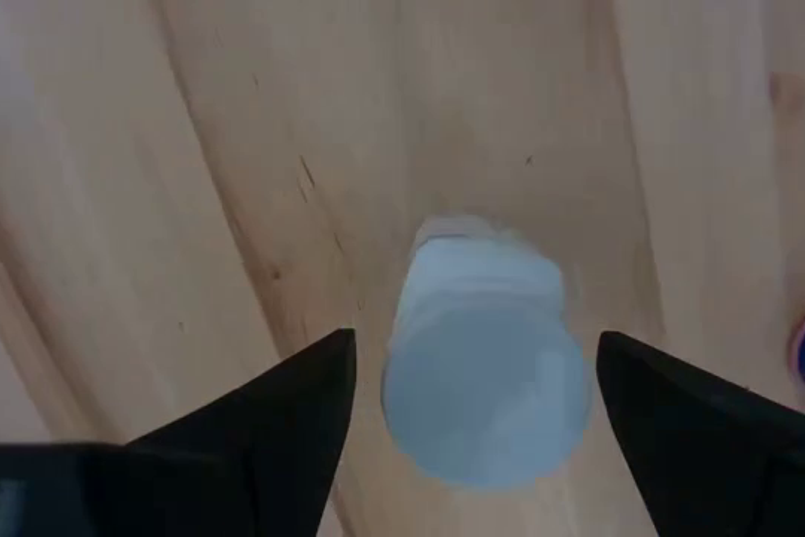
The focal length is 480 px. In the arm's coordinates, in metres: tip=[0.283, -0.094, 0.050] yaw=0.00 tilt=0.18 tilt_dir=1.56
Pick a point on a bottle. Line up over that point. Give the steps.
Bottle: pixel (488, 379)
Where the gripper would land: (487, 356)
Error right in the image ≈ -0.001 m
Error up in the image ≈ 0.002 m
Image right, in the arm's axes = (cos(yaw), sin(yaw)) = (cos(0.00), sin(0.00)) = (1.000, 0.000)
Image up, in the arm's axes = (-sin(yaw), cos(yaw)) = (0.000, 1.000)
Move = error right × image right + error up × image up = -0.001 × (1.000, 0.000) + 0.002 × (0.000, 1.000) = (-0.001, 0.002) m
Goal = tip + move = (0.283, -0.094) + (-0.001, 0.002) = (0.282, -0.092) m
Length of the move = √((-0.001)² + 0.002²) = 0.002 m
Lined up to begin with (within 0.02 m)? 0.002 < 0.02, so yes
